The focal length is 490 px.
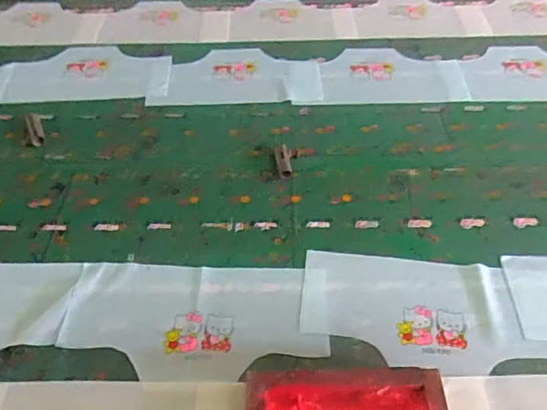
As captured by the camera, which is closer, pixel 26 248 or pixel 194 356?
pixel 194 356

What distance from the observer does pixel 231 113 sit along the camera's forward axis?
0.89m

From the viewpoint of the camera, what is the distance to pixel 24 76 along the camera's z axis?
0.96 meters

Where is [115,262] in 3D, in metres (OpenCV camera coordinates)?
(-0.222, 0.080, 0.682)

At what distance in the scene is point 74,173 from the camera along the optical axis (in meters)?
0.79

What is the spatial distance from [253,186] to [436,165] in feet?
0.98

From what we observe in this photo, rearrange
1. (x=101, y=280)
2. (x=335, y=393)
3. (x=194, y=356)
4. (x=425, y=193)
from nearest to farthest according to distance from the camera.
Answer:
(x=335, y=393), (x=194, y=356), (x=101, y=280), (x=425, y=193)

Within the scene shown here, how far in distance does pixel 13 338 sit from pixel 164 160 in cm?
35.0

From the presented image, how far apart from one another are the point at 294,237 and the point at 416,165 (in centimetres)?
25.0

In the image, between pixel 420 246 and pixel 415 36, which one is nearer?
pixel 420 246

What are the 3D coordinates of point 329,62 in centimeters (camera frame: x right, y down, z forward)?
(11.4, -28.7, 98.0)

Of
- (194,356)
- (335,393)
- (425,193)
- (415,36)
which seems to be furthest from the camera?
(415,36)

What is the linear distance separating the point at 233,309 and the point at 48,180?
394mm

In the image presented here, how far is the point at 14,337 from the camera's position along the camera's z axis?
60.6cm

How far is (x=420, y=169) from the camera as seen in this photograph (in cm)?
78.6

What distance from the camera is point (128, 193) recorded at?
2.499 ft

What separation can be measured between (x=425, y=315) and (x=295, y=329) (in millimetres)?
166

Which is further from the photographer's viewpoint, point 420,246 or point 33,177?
point 33,177

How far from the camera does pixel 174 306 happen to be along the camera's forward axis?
628 mm

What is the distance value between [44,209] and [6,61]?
0.44 metres

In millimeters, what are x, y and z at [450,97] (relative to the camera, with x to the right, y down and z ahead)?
(330, -201, 909)

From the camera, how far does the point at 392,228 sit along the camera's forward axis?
2.339 feet

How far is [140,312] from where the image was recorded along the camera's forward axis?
24.48 inches
